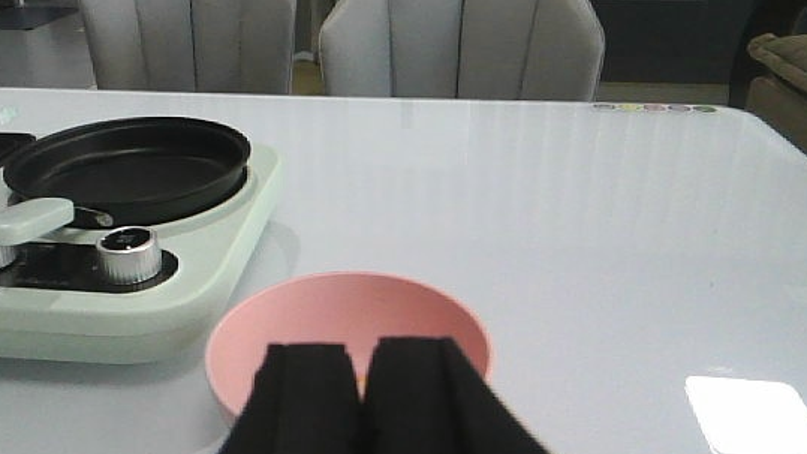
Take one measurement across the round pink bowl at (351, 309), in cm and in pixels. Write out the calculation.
True size ≈ 13.0 cm
Opposite edges: (205, 358), (471, 312)
Size in the image = √((471 − 205)² + (358 − 312)²) = 270 px
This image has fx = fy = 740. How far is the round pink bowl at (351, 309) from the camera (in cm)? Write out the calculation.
Distance = focal length × true size ÷ size in the image = 740 × 13.0 ÷ 270 = 35.6 cm
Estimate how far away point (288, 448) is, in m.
0.09
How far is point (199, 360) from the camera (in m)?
0.42
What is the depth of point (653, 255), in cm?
53.7
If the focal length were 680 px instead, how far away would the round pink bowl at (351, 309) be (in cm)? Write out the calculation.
Distance = focal length × true size ÷ size in the image = 680 × 13.0 ÷ 270 = 32.7 cm
